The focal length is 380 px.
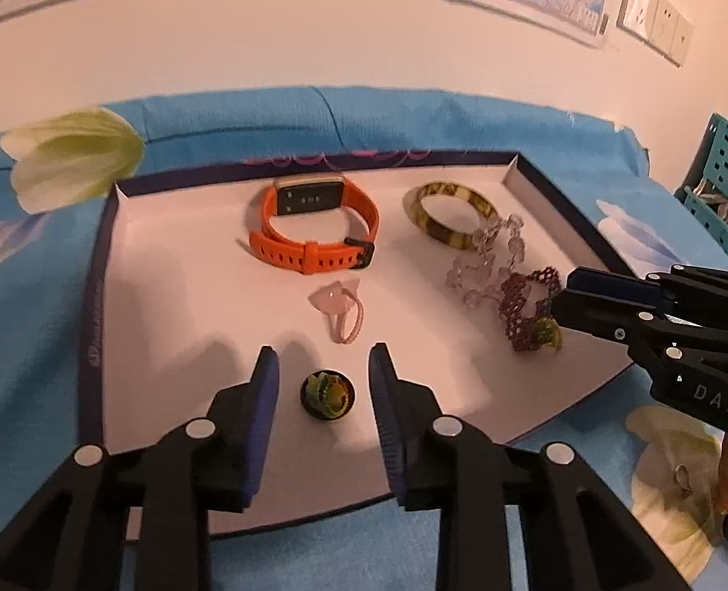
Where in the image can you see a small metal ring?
(681, 475)

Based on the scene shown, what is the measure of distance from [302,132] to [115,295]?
0.609ft

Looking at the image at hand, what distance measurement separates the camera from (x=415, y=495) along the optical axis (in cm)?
7.0

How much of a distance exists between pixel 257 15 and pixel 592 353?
1.039ft

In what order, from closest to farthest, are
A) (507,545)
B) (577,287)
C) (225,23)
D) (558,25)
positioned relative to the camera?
(507,545) < (577,287) < (225,23) < (558,25)

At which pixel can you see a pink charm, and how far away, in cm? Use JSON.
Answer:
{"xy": [341, 306], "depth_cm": 18.4}

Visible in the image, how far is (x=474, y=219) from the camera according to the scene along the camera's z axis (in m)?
0.249

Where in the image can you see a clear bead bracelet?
(485, 262)

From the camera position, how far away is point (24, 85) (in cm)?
16.3

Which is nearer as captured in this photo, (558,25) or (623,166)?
(558,25)

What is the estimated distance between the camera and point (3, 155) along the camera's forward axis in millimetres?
176

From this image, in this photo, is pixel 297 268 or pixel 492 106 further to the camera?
pixel 492 106

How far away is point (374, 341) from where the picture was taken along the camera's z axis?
17.7cm

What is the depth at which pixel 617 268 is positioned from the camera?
217mm

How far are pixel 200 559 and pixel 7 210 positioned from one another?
1.010 ft

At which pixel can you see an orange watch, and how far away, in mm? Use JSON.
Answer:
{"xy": [313, 225], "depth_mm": 218}

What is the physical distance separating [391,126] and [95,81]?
0.242 metres

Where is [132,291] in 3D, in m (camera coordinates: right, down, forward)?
(-0.114, 0.000, 0.164)

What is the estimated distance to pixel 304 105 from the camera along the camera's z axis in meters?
0.262

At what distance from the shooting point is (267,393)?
0.324ft

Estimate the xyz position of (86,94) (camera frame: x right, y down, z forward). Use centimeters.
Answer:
(-20.4, -14.7, 19.7)

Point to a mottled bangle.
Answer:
[452,216]
